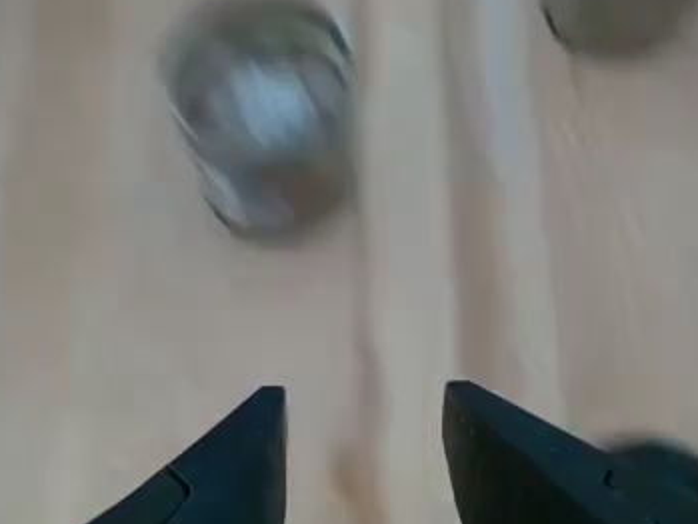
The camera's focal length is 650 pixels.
Along the tool axis, the grey cup @ x=261, y=111 sits beyond the tool tip by 16.2 cm.
In the end effector frame, the vertical misalignment between the approach axis and the grey cup @ x=261, y=111 is 3.6 cm up.
The left/right displacement of the grey cup @ x=261, y=111 relative to the tool tip is 2.6 cm to the left.
